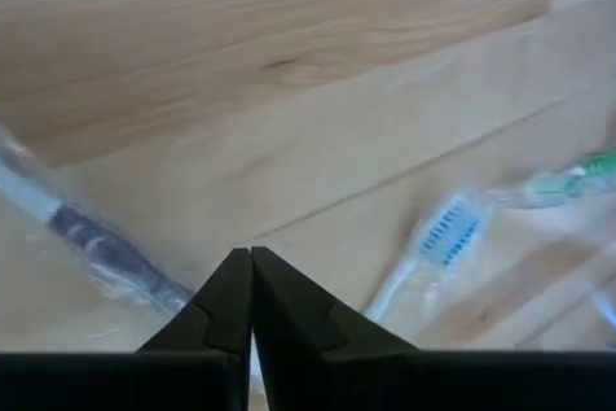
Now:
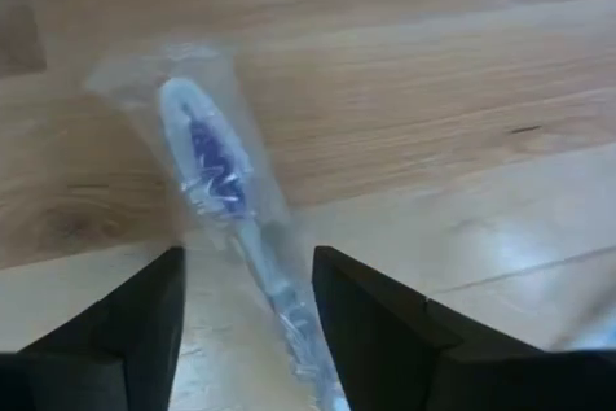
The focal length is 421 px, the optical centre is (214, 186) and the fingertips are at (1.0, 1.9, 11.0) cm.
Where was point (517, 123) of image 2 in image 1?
[270, 57]
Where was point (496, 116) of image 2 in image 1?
[245, 51]
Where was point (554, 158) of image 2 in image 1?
[317, 91]
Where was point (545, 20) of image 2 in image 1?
out of view
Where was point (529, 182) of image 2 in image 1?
[301, 116]
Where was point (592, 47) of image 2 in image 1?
out of view
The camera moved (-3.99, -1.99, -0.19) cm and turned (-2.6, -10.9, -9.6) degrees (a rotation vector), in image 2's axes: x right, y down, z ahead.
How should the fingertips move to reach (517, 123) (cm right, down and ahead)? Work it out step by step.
Match in image 1: (270, 57)
Lens distortion: small
Corrected for the turn = (270, 57) rotated by (2.6, 10.9, 9.6) degrees = (380, 48)
Parallax in x = 380 - 517 = -137 px
Pixels from centre = 380 - 214 = 166 px
Depth = (focal length * move right - pixels from centre * move ahead) / parallax = (421 * (-3.99) - 166 * (-0.19)) / (-137) = (-1679.79 - (-31.54)) / (-137) = -1648.25 / (-137) = 12.0 cm
Right of the camera = (x - centre x) * depth / focal length = (517 - 214) * 12.0 / 421 = 8.6 cm
Down from the camera = (y - centre y) * depth / focal length = (123 - 186) * 12.0 / 421 = -1.8 cm
From the fingertips = (right, down, depth) - fingertips = (8.6, -1.8, 12.0) - (1.0, 1.9, 11.0) = (7.6, -3.7, 1.0) cm
Between the fingers? no
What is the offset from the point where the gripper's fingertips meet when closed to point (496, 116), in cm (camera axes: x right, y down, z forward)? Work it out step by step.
Match in image 1: (245, 51)
Lens distortion: small
Corrected for the turn = (245, 51) rotated by (2.6, 10.9, 9.6) degrees = (354, 38)
Parallax in x = 354 - 496 = -142 px
Pixels from centre = 354 - 214 = 140 px
Depth = (focal length * move right - pixels from centre * move ahead) / parallax = (421 * (-3.99) - 140 * (-0.19)) / (-142) = (-1679.79 - (-26.6)) / (-142) = -1653.19 / (-142) = 11.6 cm
Right of the camera = (x - centre x) * depth / focal length = (496 - 214) * 11.6 / 421 = 7.8 cm
Down from the camera = (y - centre y) * depth / focal length = (116 - 186) * 11.6 / 421 = -1.9 cm
From the fingertips = (right, down, depth) - fingertips = (7.8, -1.9, 11.6) - (1.0, 1.9, 11.0) = (6.8, -3.8, 0.6) cm
Between the fingers? no
